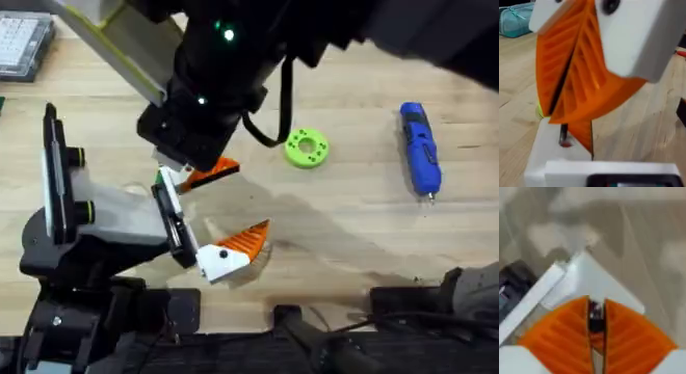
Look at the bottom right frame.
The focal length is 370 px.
how far apart pixel 665,265 and pixel 550,332
Report lengths in inches.

13.4

Is pixel 550,332 or is pixel 685,275 the farther one from the camera?

pixel 685,275

pixel 577,350 vs pixel 563,212, which is further away

pixel 563,212

Please report the distance between the lens and pixel 665,265. Report lengths in inches.

18.4

